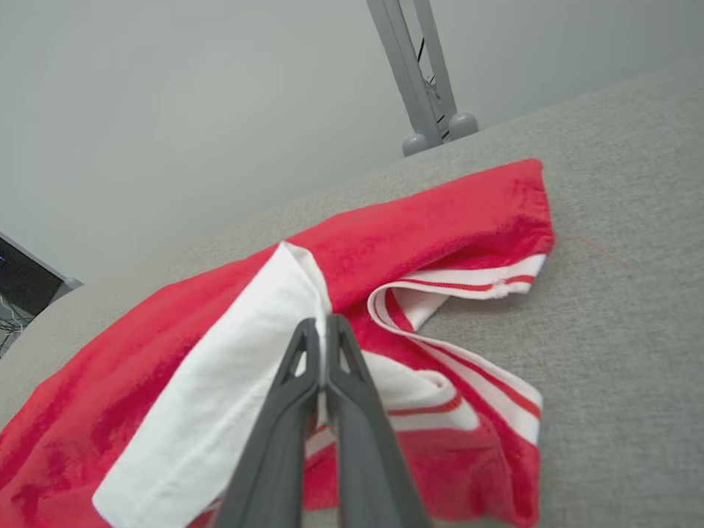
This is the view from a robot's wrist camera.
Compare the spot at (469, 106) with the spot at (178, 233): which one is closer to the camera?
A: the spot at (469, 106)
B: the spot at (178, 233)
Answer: A
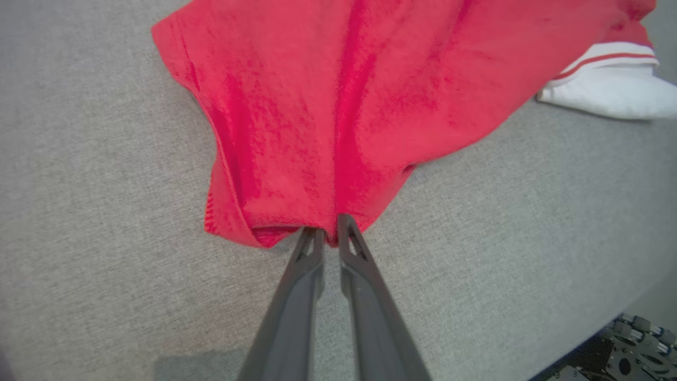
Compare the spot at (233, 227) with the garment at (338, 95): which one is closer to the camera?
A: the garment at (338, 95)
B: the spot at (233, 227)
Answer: B
